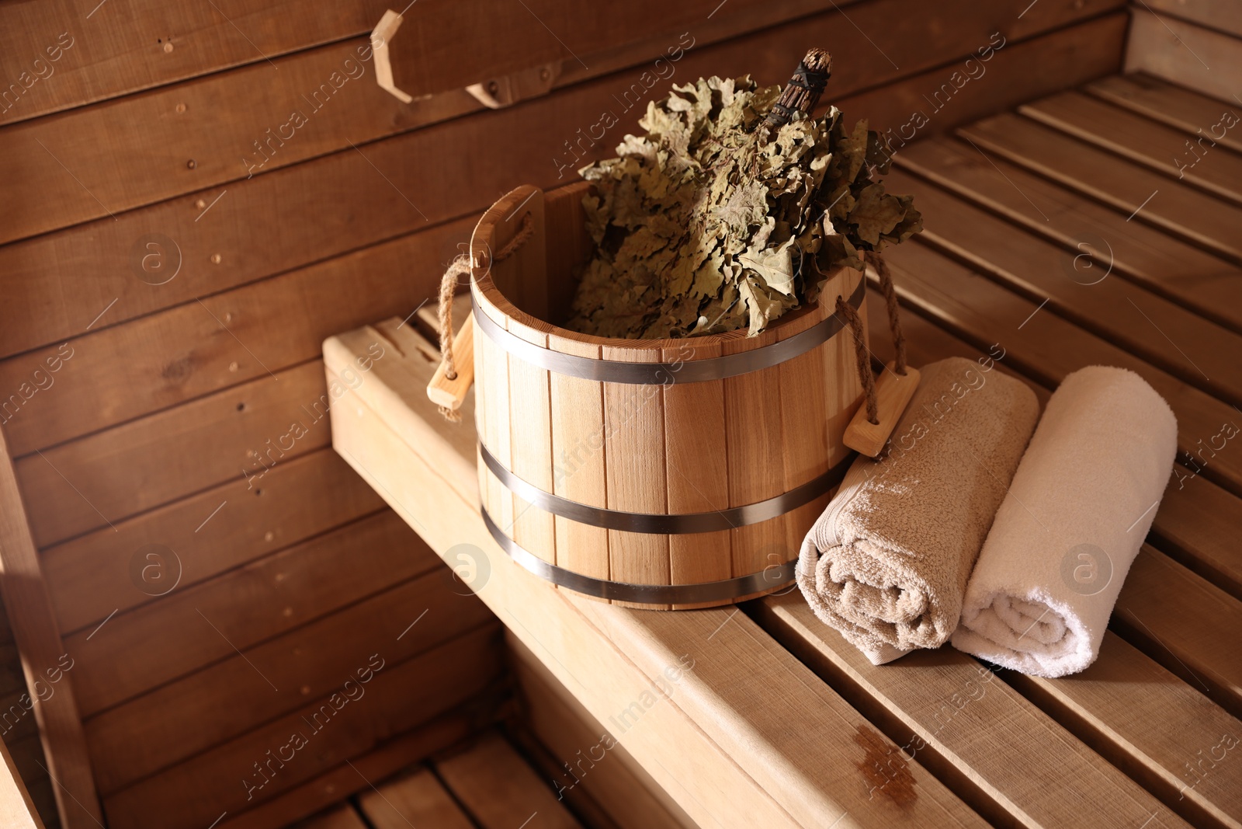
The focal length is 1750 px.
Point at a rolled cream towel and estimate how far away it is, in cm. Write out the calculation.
Location: (1070, 524)
Edge pixels: (1007, 667), (1134, 373)
Size in the image = sqrt((1134 - 1007)**2 + (667 - 373)**2) = 320 px
Physical size ~ 27.8 cm
Distance = focal length * physical size / size in the image = 1750 * 27.8 / 320 = 152.0 cm
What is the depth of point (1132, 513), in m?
1.56
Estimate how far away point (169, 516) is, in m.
2.01
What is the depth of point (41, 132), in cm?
172.5
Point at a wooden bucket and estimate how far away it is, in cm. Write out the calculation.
Location: (646, 429)
Edge pixels: (475, 317), (806, 530)
Size in the image = sqrt((806 - 475)**2 + (530 - 317)**2) = 394 px
Physical size ~ 34.1 cm
Distance = focal length * physical size / size in the image = 1750 * 34.1 / 394 = 151.5 cm
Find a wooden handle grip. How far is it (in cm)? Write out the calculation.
Location: (463, 366)
Edge pixels: (444, 406), (473, 313)
Size in the image = sqrt((473 - 444)**2 + (406 - 313)**2) = 97 px
Physical size ~ 9.4 cm
Distance = focal length * physical size / size in the image = 1750 * 9.4 / 97 = 169.6 cm
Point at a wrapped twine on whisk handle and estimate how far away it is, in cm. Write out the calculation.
Location: (801, 88)
Edge pixels: (771, 128), (827, 52)
Size in the image = sqrt((827 - 771)**2 + (128 - 52)**2) = 94 px
Physical size ~ 8.2 cm
Distance = focal length * physical size / size in the image = 1750 * 8.2 / 94 = 152.7 cm
